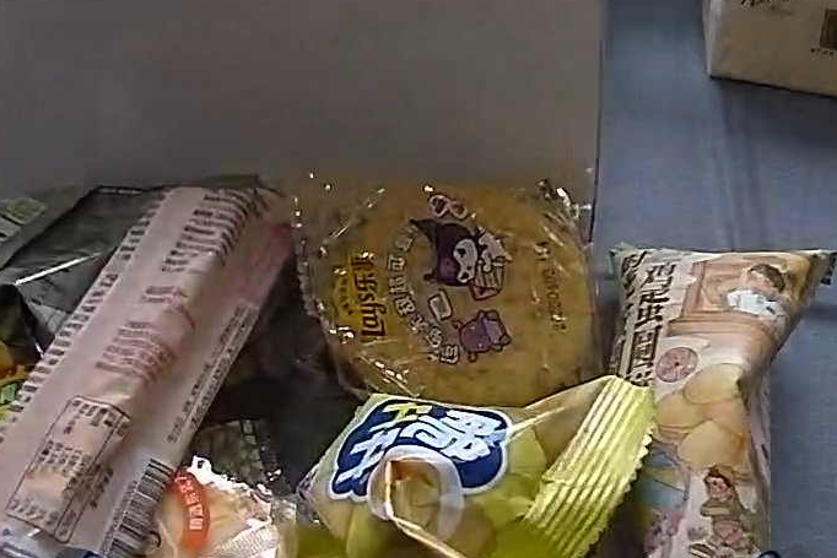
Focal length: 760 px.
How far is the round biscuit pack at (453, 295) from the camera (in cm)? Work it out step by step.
Real size ≈ 8.7 cm
Edges: (307, 301), (594, 290)
Size in the image = √((594 - 307)² + (301 - 290)²) = 287 px
Depth = focal length · real size / size in the image = 760 · 8.7 / 287 = 23.0 cm
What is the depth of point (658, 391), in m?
0.18
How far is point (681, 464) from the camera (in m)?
0.17
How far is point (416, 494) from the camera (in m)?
0.13
